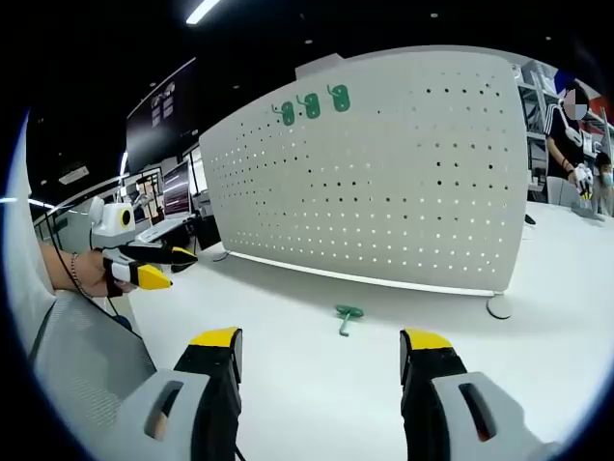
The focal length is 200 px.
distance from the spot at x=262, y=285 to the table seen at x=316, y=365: 23 centimeters
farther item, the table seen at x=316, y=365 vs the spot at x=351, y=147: The spot at x=351, y=147
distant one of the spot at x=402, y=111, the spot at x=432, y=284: The spot at x=432, y=284
